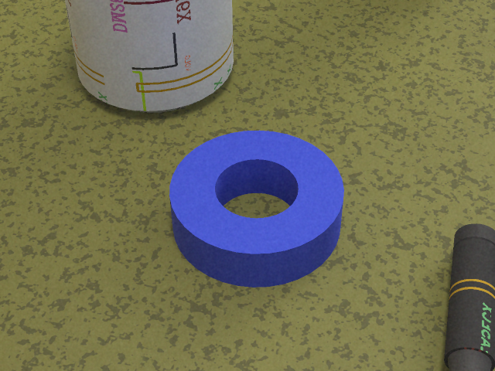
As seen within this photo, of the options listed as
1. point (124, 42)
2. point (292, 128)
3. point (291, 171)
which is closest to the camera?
point (291, 171)

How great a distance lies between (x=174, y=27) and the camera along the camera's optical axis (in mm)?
357

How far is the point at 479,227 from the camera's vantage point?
320 millimetres

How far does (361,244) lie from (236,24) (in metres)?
0.16

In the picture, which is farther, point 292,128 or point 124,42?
point 292,128

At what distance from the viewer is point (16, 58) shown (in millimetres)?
424

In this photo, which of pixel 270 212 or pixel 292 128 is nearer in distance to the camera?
pixel 270 212

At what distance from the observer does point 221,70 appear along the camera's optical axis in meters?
0.39

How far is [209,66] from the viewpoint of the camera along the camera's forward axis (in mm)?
383

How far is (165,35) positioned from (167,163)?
0.176ft

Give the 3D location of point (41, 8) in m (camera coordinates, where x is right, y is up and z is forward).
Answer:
(-0.108, 0.093, 0.455)

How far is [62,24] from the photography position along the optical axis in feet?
1.46

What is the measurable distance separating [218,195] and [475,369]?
119mm

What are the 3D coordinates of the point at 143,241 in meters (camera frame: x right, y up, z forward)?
(-0.041, -0.022, 0.338)

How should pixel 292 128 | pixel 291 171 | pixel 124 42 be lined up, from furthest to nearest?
1. pixel 292 128
2. pixel 124 42
3. pixel 291 171

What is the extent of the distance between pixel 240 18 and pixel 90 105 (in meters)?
0.10

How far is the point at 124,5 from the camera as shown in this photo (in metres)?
0.35

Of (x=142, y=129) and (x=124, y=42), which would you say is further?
(x=142, y=129)

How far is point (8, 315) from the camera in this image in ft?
1.03

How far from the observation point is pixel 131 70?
370mm

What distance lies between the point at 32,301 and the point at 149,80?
0.11m

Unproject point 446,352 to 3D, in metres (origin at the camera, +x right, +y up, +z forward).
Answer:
(0.066, -0.055, 0.288)

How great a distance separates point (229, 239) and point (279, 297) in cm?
2.9
